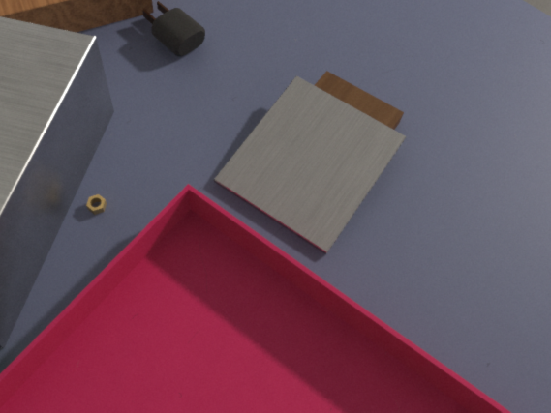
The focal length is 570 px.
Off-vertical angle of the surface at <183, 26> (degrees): 90 degrees
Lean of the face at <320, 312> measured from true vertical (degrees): 90 degrees
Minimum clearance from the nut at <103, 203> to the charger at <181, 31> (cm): 12 centimeters
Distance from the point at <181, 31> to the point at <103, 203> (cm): 13 centimeters
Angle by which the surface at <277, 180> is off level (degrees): 9 degrees
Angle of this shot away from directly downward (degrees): 30 degrees
